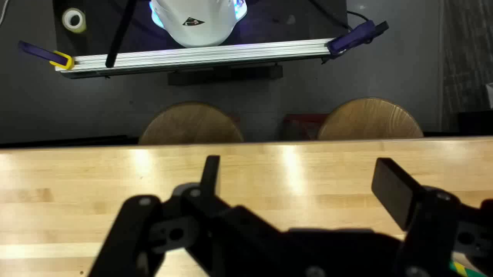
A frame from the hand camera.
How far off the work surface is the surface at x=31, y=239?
0.0 centimeters.

